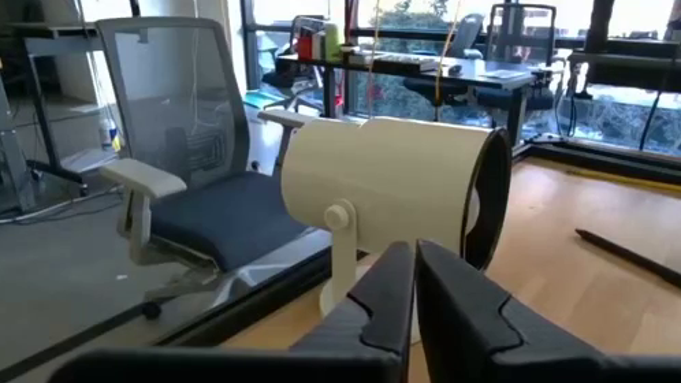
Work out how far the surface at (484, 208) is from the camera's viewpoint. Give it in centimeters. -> The surface at (484, 208) sits about 33.2 centimeters away.
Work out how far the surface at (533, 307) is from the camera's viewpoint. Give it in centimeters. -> The surface at (533, 307) sits about 38.0 centimeters away.
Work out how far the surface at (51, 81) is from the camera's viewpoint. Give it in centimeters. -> The surface at (51, 81) sits about 316.4 centimeters away.
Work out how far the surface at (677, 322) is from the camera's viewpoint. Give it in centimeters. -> The surface at (677, 322) sits about 35.9 centimeters away.
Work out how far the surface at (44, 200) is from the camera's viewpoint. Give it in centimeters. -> The surface at (44, 200) sits about 250.4 centimeters away.
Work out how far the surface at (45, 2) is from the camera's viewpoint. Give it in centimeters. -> The surface at (45, 2) sits about 239.1 centimeters away.
